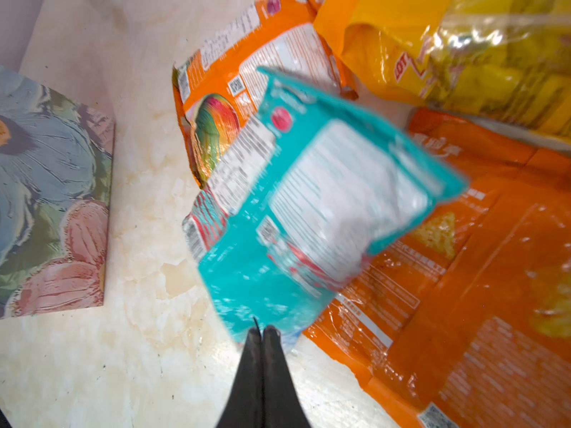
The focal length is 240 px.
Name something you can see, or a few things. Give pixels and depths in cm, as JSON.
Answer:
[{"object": "teal packet", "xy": [318, 207], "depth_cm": 12.2}, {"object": "large orange packet", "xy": [485, 296], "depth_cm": 11.9}]

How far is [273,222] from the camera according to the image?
132mm

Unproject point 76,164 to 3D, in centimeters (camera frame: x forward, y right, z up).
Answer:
(21.7, -20.9, 4.6)

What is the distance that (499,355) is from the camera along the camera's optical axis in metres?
0.11

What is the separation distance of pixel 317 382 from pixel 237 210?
0.11 meters

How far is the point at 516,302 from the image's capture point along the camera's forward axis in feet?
0.37

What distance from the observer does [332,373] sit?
15.6 centimetres

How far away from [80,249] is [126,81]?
205 mm

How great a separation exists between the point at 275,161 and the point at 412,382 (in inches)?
4.79

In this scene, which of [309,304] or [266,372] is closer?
[266,372]

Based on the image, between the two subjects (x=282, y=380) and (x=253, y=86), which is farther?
(x=253, y=86)

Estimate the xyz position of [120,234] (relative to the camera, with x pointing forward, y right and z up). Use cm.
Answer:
(24.2, -17.8, -2.0)

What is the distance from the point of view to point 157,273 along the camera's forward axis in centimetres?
21.6

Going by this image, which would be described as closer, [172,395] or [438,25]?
[438,25]

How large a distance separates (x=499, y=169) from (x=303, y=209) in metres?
0.09

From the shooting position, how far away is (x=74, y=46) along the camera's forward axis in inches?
13.98

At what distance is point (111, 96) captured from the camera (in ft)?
0.96

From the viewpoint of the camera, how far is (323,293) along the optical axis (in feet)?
0.43
